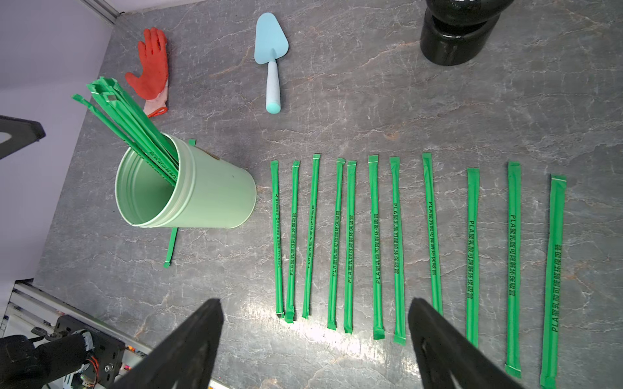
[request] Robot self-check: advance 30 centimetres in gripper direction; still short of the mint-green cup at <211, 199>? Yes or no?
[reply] No
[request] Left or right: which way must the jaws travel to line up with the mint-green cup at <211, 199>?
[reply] I'm going with left.
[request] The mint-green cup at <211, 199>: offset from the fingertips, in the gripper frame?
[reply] You'd move 14.2 centimetres to the left, 5.7 centimetres down and 19.8 centimetres forward.
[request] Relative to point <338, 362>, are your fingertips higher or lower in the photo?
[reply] The fingertips are higher in the photo.
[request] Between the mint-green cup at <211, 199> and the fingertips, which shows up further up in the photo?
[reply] In the photo, the mint-green cup at <211, 199> appears further up.
